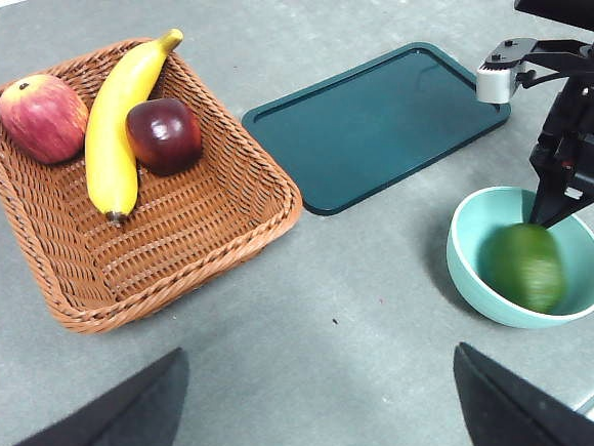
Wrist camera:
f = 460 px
<question>In a vertically flipped version of this photo, is the avocado on the left or right?</question>
<answer>Right</answer>
<question>Where should a robot be, right or left of the avocado, to pull it away from the side edge of the picture it's nearest?</question>
<answer>Left</answer>
